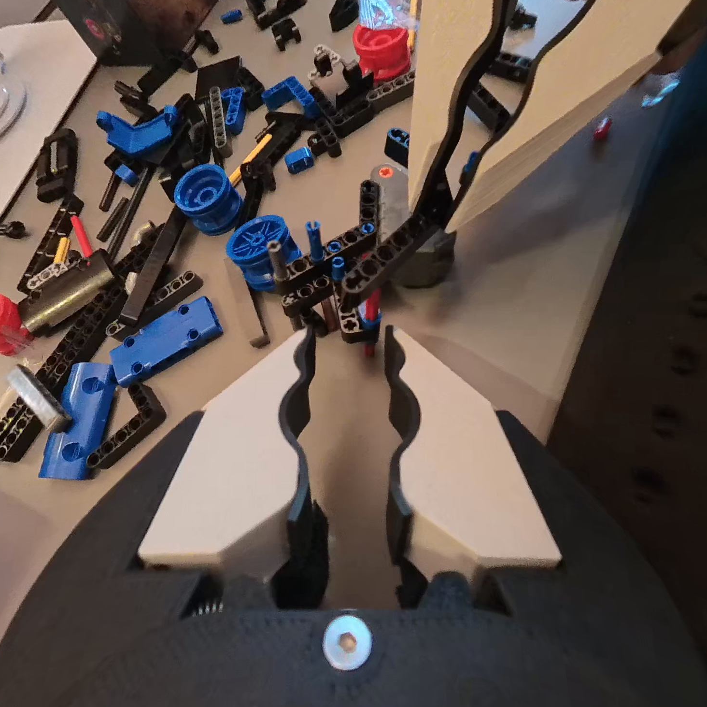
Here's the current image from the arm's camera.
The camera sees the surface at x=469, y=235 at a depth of 183 mm.
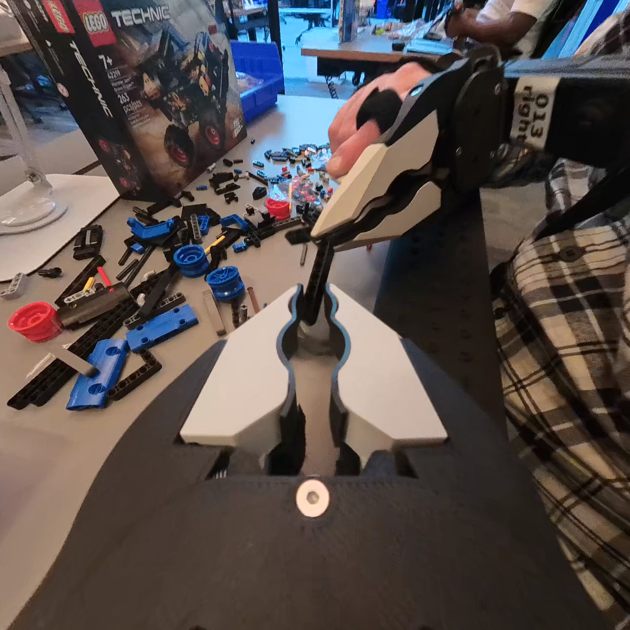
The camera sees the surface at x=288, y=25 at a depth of 4268 mm.
